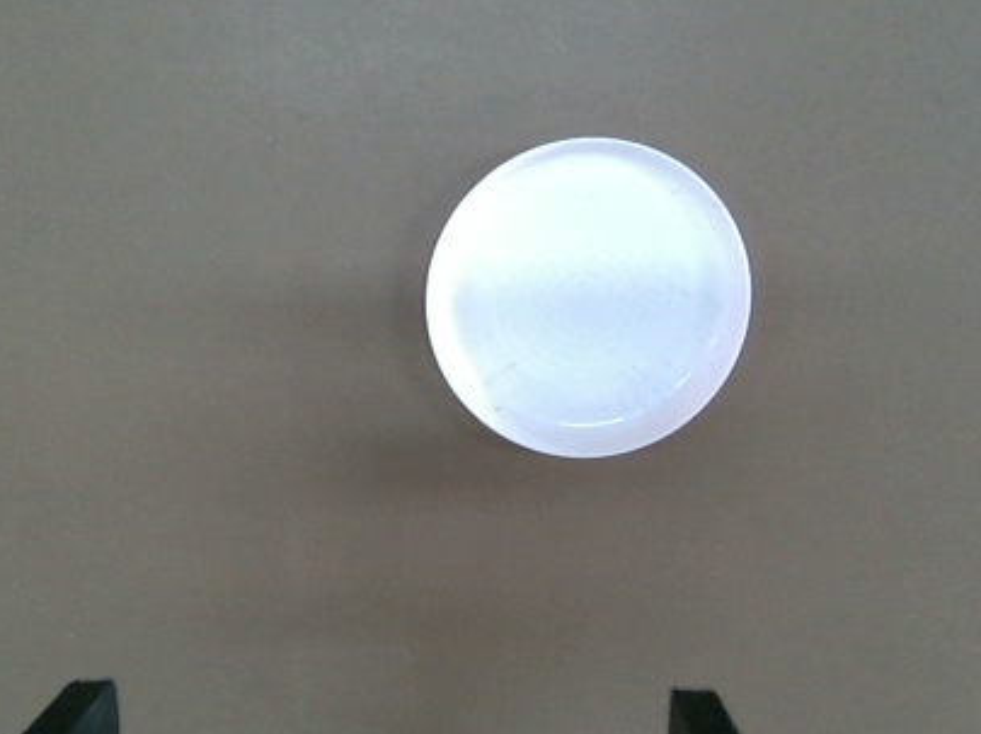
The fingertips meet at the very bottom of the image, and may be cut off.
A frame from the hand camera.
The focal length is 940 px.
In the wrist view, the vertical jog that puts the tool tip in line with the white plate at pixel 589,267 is 0.074 metres up.
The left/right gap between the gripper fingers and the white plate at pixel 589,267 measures 0.087 metres to the right.
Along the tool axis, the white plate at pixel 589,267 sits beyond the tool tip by 0.389 metres.
